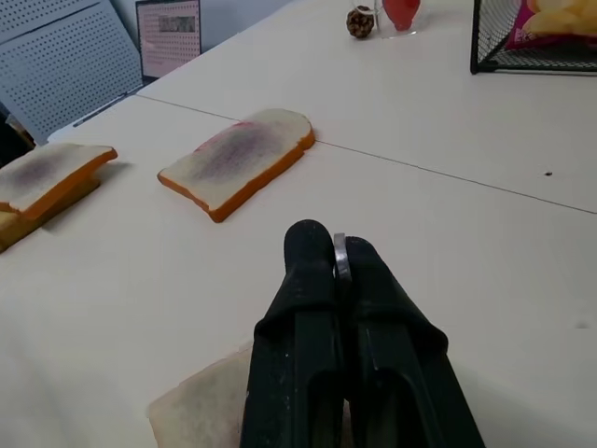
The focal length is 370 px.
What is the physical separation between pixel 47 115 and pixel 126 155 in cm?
105.9

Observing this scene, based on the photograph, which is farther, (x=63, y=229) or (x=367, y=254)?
(x=63, y=229)

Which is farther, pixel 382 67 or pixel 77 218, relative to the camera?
pixel 382 67

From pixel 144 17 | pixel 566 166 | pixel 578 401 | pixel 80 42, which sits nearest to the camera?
pixel 578 401

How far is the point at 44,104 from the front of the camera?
1.20 metres

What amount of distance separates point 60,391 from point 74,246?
14.1cm

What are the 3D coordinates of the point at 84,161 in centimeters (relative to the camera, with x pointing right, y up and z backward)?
(-20.8, 6.4, -36.2)

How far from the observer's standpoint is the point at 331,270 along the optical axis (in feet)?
0.26

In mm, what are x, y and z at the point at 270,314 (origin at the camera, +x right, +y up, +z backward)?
(-4, -16, -68)

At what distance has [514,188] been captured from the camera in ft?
0.74

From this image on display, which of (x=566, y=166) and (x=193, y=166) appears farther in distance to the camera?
(x=193, y=166)

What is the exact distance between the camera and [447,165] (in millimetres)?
260

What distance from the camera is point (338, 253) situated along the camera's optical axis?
3.25 inches

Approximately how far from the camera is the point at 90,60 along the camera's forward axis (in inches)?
48.75

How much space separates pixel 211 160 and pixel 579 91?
0.983 ft

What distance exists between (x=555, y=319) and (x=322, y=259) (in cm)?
14.4

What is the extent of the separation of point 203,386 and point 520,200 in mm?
203

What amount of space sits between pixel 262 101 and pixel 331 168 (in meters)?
0.18

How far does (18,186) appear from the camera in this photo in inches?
14.01

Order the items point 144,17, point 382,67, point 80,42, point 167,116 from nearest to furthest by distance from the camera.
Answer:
1. point 382,67
2. point 167,116
3. point 144,17
4. point 80,42

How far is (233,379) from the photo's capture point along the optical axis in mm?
171

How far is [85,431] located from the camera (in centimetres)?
18.6

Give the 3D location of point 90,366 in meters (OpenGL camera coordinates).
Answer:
(-0.120, -0.082, -0.216)
